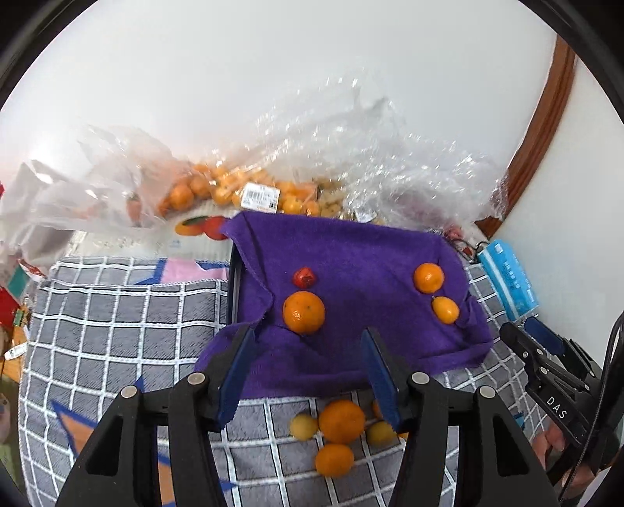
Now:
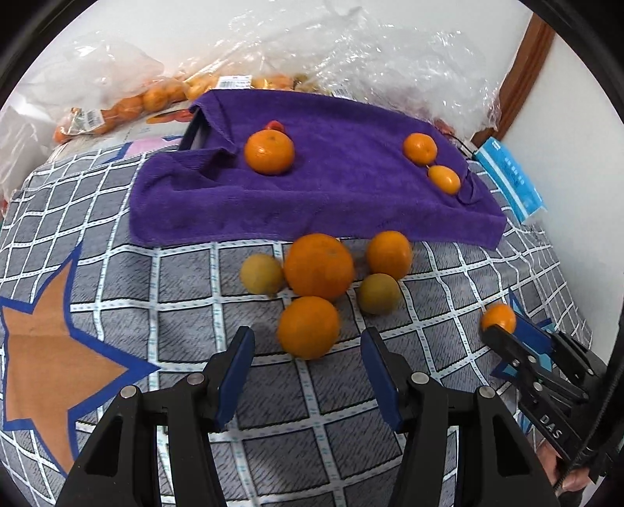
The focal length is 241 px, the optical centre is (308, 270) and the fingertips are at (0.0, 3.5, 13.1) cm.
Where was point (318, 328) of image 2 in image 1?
[340, 464]
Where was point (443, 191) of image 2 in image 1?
[443, 323]
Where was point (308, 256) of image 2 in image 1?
[336, 423]
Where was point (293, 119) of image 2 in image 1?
[318, 247]
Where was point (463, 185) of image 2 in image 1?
[461, 313]
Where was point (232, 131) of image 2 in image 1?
[265, 270]
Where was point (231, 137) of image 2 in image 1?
[266, 281]
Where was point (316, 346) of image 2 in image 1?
[338, 472]
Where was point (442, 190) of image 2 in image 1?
[442, 322]
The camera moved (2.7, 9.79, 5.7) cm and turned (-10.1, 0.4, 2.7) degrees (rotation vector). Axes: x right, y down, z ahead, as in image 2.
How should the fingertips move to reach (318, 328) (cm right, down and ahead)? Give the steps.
In image 1: (340, 464)
Lens distortion: too large to triangulate
Depth by eye ≈ 11.2 cm
Right of the camera = (x − centre x) × depth ÷ focal length = (318 − 308) × 11.2 ÷ 241 = 0.5 cm
Down from the camera = (y − centre y) × depth ÷ focal length = (328 − 270) × 11.2 ÷ 241 = 2.7 cm
From the fingertips = (right, down, depth) − fingertips = (0.5, 2.7, 11.2) − (0.0, 3.5, 13.1) = (0.5, -0.8, -1.9) cm
Would closing now pinch that exact spot? maybe
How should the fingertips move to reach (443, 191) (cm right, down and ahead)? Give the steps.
In image 1: (443, 323)
Lens distortion: too large to triangulate
Depth by eye ≈ 22.7 cm
Right of the camera ≈ 15.0 cm
Down from the camera ≈ -8.8 cm
From the fingertips = (right, down, depth) − fingertips = (15.0, -8.8, 22.7) − (0.0, 3.5, 13.1) = (15.0, -12.3, 9.6) cm
Would closing now pinch that exact spot? no
